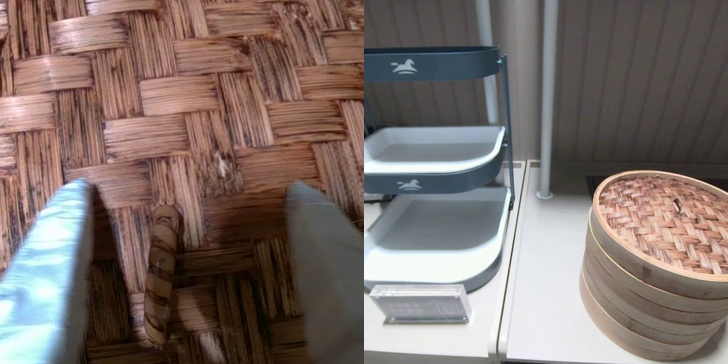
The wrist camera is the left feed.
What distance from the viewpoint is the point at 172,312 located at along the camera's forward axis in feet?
0.442

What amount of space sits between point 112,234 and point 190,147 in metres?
0.037

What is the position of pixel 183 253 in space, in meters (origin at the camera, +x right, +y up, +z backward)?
(0.000, -0.021, -0.138)

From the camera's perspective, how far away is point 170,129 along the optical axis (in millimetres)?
146

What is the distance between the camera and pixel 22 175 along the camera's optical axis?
0.138 m

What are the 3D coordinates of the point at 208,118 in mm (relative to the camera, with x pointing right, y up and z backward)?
(8, 20, -149)

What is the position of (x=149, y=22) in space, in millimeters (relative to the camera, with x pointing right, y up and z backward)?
(-11, 52, -153)

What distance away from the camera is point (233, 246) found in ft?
0.461

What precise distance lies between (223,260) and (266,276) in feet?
0.046

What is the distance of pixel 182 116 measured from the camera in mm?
148

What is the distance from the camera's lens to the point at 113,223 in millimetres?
138

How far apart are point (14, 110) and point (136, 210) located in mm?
49

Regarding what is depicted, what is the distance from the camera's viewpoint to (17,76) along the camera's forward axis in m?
0.144

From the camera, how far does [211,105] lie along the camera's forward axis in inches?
5.90

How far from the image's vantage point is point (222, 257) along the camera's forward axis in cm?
13.9
